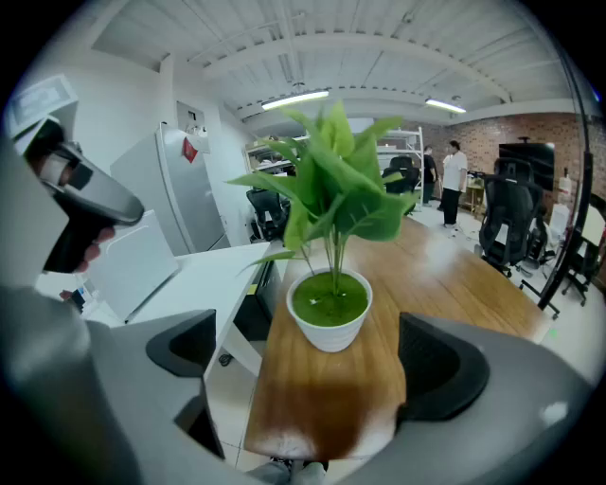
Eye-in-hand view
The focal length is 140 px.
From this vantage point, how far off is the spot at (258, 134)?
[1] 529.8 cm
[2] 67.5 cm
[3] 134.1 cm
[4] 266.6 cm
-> 4
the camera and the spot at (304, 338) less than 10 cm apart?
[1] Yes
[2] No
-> 2
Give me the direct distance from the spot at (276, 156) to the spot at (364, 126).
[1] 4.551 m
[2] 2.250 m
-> 2
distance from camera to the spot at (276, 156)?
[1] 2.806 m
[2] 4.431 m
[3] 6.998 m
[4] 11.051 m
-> 1
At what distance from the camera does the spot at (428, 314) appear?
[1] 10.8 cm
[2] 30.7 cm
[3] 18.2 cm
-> 3
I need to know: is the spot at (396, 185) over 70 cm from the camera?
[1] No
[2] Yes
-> 2
